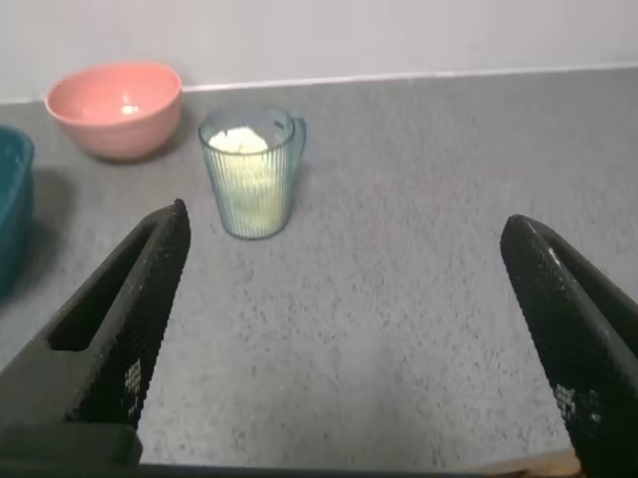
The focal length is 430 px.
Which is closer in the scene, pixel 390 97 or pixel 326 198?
pixel 326 198

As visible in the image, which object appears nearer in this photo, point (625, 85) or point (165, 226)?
point (165, 226)

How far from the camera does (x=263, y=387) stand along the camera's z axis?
0.322 meters

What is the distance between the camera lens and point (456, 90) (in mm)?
663

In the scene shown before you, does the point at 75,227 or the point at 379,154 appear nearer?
the point at 75,227

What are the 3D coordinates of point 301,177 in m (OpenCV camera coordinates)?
(-0.021, -0.071, 0.500)

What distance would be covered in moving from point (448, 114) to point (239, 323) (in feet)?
1.408

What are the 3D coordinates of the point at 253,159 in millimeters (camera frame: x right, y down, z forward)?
(-54, -64, 351)

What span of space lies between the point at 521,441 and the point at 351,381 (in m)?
0.125

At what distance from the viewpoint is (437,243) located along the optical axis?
0.433m

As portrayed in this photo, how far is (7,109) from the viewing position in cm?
59.2

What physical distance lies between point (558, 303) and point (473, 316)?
0.972 feet

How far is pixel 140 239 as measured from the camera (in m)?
0.100

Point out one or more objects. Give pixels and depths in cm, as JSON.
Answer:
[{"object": "cup", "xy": [246, 175], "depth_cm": 36.4}]

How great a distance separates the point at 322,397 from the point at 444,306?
0.452ft

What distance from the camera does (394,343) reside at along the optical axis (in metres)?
0.353

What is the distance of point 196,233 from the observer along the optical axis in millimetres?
432

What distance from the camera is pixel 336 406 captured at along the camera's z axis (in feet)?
1.030
